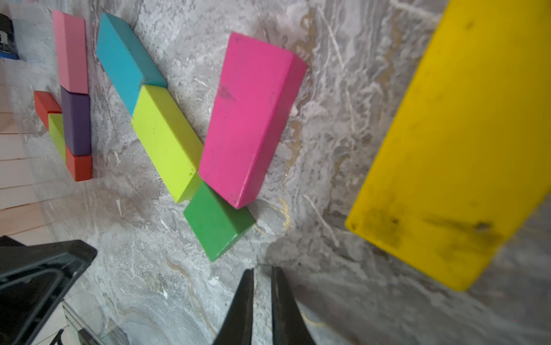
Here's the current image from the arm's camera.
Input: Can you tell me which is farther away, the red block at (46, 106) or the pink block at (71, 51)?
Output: The red block.
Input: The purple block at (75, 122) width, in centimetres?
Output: ~2.7 centimetres.
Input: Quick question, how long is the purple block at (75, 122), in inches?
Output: ~2.4 inches.
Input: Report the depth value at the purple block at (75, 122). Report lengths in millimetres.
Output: ~194 millimetres.
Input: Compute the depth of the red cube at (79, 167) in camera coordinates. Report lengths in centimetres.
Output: ~21.4 centimetres.
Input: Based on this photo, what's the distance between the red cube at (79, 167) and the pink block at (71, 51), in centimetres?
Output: ~11.1 centimetres.
